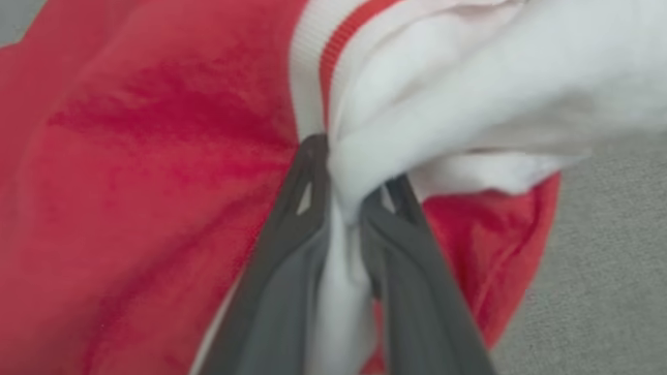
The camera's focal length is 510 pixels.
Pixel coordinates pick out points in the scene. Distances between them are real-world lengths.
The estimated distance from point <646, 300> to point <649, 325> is 0.5 in.
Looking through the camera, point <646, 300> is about 9.5 in away.
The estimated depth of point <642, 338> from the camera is 9.2 in.
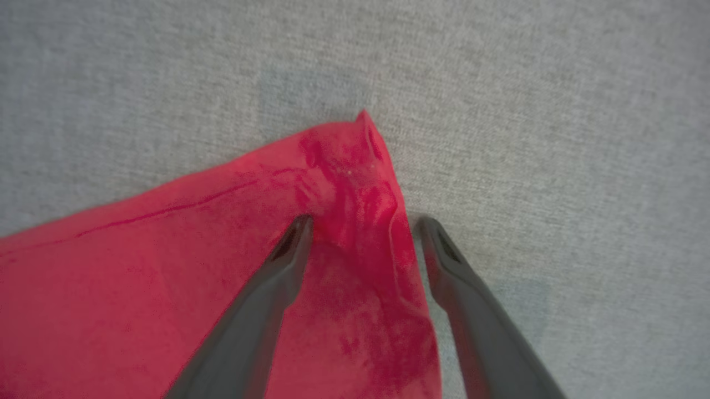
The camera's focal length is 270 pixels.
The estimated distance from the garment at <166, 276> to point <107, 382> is 2.1 in.
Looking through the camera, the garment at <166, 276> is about 3.7 in away.
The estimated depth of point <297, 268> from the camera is 3.1 in.
